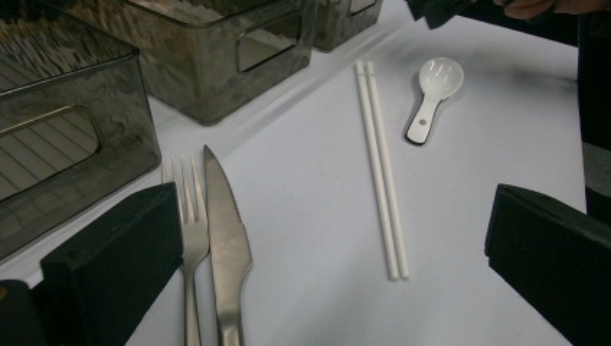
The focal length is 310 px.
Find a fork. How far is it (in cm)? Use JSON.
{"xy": [196, 241], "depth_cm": 17.3}
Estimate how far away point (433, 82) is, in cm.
31.3
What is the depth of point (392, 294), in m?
0.165
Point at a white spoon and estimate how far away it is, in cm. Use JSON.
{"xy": [441, 75], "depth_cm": 31.6}
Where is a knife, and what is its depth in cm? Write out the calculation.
Location: (229, 248)
Edge pixels: (211, 246), (249, 243)
Apparent size = sqrt((249 - 211)^2 + (246 - 243)^2) = 38 px
Real size: about 2.0 cm
Depth = focal length * real size / apparent size = 310 * 2.0 / 38 = 16.3 cm
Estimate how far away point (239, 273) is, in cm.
16.3
